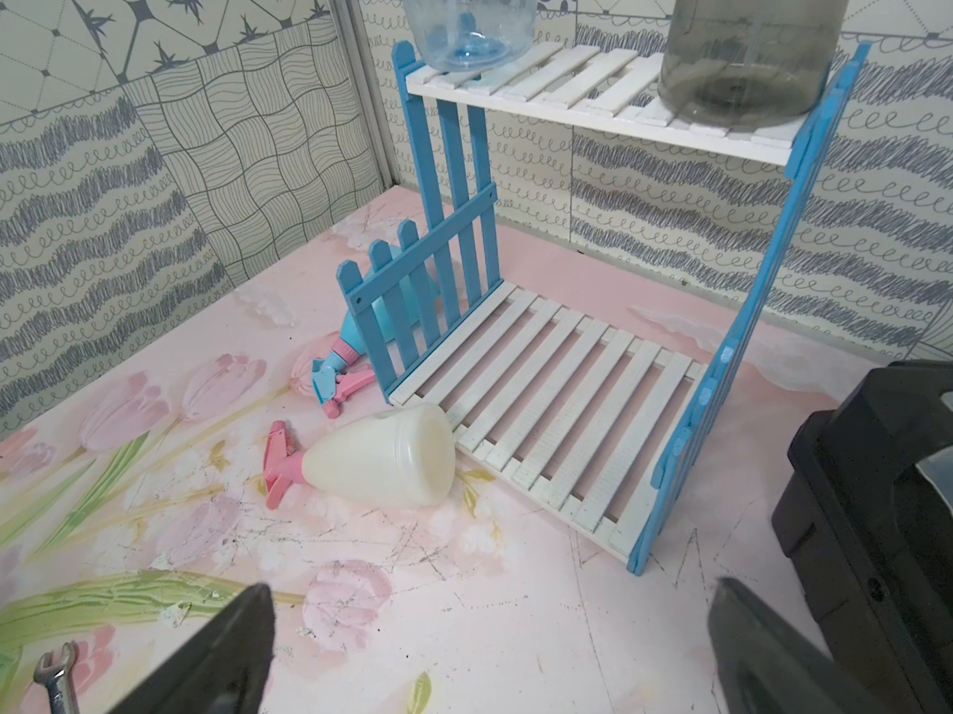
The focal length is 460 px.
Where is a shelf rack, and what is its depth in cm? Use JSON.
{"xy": [526, 391], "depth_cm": 48.0}
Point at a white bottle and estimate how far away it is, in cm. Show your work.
Location: (385, 462)
Opposite edges: (356, 420), (363, 504)
Size in pixels = sqrt((363 - 356)^2 + (504 - 420)^2) = 84 px
Physical size: about 6.7 cm
Depth = focal length * physical size / size in pixels = 460 * 6.7 / 84 = 36.7 cm
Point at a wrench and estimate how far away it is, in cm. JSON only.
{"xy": [52, 673], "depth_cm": 35.5}
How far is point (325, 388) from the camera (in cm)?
50.9
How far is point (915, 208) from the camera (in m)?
0.41
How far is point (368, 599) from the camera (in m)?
0.37
